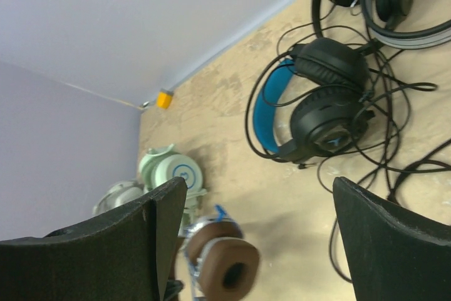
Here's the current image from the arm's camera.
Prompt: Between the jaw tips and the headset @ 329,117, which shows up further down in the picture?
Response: the jaw tips

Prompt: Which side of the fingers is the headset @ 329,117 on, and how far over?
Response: 8.1cm right

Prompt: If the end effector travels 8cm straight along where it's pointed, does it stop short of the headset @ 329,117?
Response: yes

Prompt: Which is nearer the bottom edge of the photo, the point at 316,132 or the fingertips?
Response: the fingertips

